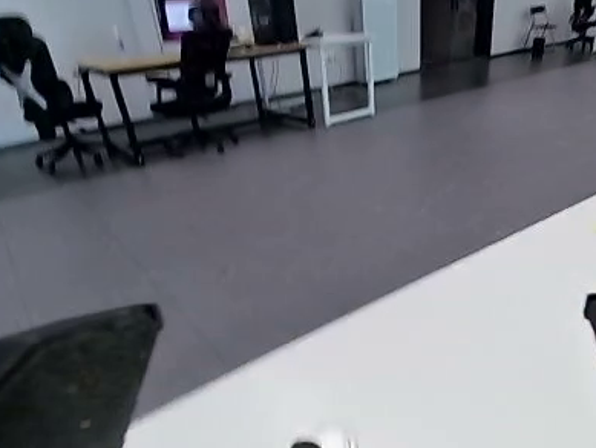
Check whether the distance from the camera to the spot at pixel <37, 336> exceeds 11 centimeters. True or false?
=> False.
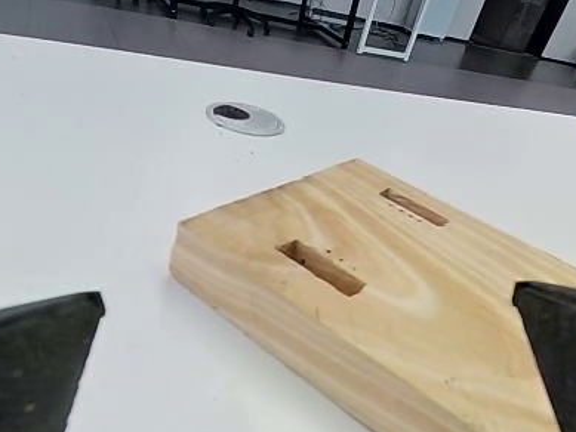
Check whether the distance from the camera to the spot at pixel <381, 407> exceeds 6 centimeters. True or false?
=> True.
